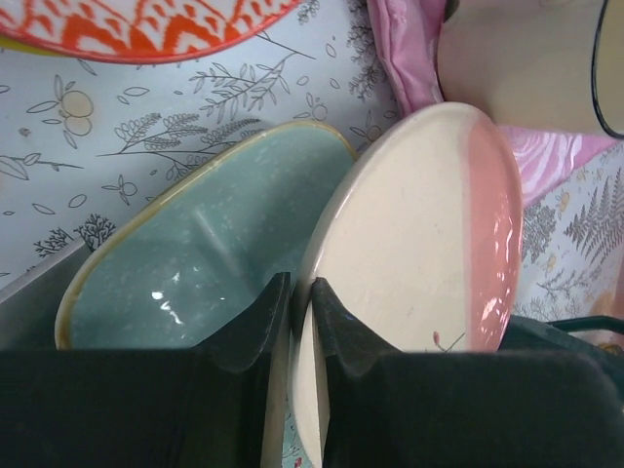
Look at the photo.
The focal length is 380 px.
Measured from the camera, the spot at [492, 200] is 233 millimeters away.
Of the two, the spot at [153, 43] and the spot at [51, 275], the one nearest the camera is the spot at [153, 43].
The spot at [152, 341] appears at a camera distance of 155 millimeters.
